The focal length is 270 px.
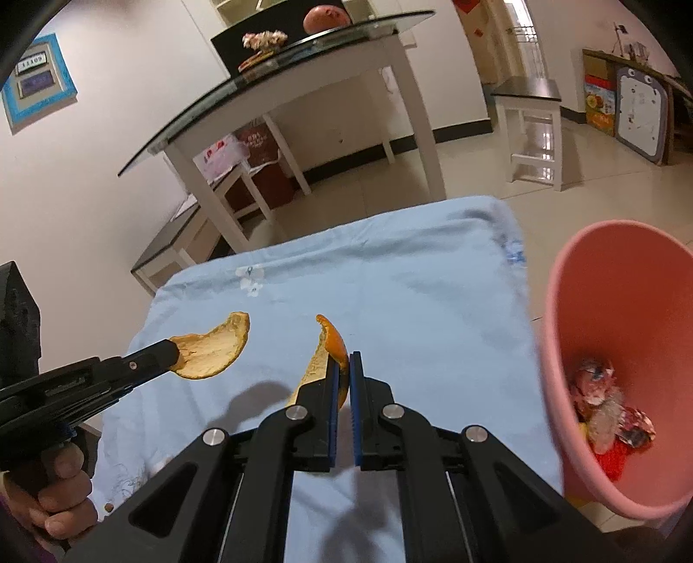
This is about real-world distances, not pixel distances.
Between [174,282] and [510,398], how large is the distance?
483 mm

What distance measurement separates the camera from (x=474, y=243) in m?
0.209

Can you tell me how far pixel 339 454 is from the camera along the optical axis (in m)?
0.143

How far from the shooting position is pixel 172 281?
0.404m

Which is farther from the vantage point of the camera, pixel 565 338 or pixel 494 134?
pixel 494 134

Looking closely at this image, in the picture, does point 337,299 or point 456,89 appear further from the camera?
point 456,89

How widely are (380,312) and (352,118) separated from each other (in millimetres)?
1726

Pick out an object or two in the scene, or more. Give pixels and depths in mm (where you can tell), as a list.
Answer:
- cloth (412, 282): 214 mm
- whiteboard (639, 116)
- small white stool (535, 138): 1236 mm
- pink bin (558, 346)

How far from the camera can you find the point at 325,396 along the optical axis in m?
0.088

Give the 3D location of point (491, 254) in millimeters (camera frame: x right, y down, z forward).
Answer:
(120, -32, 193)

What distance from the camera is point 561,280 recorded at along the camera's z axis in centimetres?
12.7

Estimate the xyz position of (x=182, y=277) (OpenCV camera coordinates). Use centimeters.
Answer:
(-27.2, -2.8, 38.9)

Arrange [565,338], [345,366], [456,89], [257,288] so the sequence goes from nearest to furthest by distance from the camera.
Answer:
[345,366]
[565,338]
[257,288]
[456,89]

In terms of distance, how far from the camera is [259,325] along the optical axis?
0.257 m

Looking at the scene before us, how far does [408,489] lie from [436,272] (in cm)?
18.2

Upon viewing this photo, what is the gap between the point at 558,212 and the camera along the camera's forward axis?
0.802m

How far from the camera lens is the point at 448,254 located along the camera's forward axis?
0.215 metres

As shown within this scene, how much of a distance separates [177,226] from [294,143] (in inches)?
42.03
